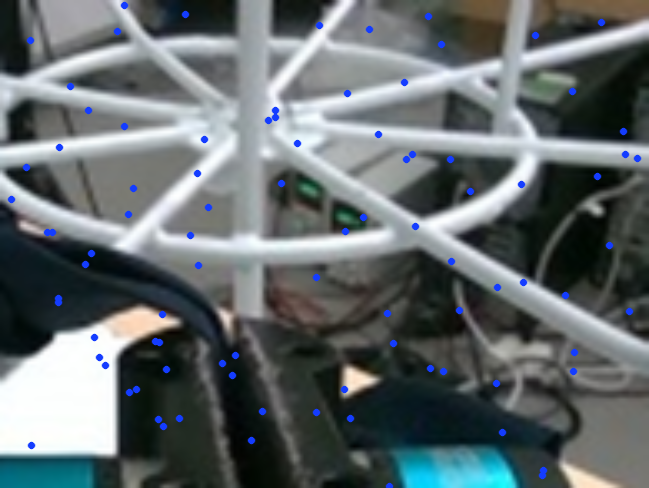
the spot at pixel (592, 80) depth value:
1.56 meters
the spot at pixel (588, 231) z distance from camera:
1.68 meters
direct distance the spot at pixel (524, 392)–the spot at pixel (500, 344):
0.10 meters
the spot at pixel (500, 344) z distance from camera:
1.63 meters
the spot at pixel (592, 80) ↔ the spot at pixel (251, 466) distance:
1.53 meters
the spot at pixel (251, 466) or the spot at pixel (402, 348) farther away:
The spot at pixel (402, 348)
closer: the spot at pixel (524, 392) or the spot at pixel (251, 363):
The spot at pixel (251, 363)
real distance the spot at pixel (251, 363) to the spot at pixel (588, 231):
1.63 meters
